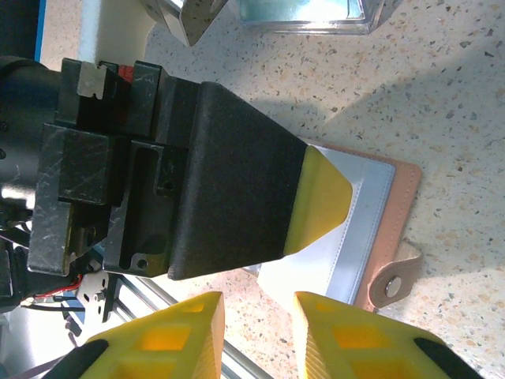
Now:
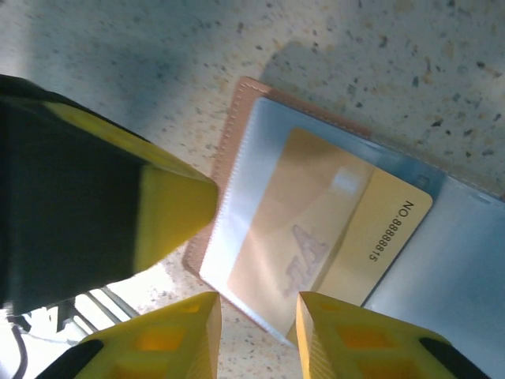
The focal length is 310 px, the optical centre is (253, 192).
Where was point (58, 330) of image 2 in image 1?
[104, 320]
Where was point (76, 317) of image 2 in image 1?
[118, 309]
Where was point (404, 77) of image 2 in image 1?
[287, 107]
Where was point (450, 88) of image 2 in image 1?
[305, 108]
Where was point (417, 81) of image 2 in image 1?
[293, 108]
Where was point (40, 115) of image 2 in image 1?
moved
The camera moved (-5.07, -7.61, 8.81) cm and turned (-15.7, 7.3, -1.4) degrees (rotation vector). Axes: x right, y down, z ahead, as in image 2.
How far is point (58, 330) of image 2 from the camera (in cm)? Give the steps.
Same point in image 1: (104, 320)
Lens distortion: small
With the camera's turn undone = (104, 320) rotated by (15.7, -7.3, 1.4) degrees = (63, 230)
Parallax in y = 230 − 330 = -100 px
Pixels from centre = 230 − 192 = 38 px
Depth = (focal length × move down − pixels from centre × move ahead) / parallax = (310 × (-7.61) − 38 × 8.81) / (-100) = (-2359.1 − 334.78) / (-100) = -2693.88 / (-100) = 26.9 cm
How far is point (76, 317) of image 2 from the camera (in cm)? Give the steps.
Same point in image 1: (118, 309)
Lens distortion: small
With the camera's turn undone = (118, 309) rotated by (15.7, -7.3, 1.4) degrees = (76, 220)
Parallax in y = 220 − 317 = -97 px
Pixels from centre = 220 − 192 = 28 px
Depth = (focal length × move down − pixels from centre × move ahead) / parallax = (310 × (-7.61) − 28 × 8.81) / (-97) = (-2359.1 − 246.68) / (-97) = -2605.78 / (-97) = 26.9 cm
